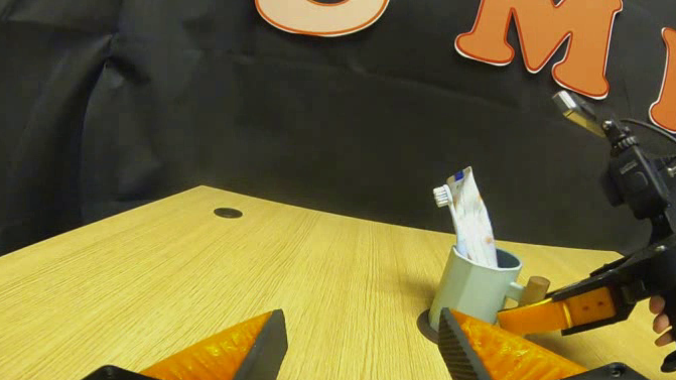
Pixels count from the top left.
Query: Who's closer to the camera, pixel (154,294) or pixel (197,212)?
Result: pixel (154,294)
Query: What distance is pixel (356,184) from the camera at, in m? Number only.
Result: 0.677
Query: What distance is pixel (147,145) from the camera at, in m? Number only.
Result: 0.618
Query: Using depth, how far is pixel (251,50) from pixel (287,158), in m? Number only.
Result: 0.269
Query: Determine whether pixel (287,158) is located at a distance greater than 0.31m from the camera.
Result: Yes
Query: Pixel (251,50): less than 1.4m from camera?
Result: Yes
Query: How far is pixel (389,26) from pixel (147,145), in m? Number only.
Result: 0.576
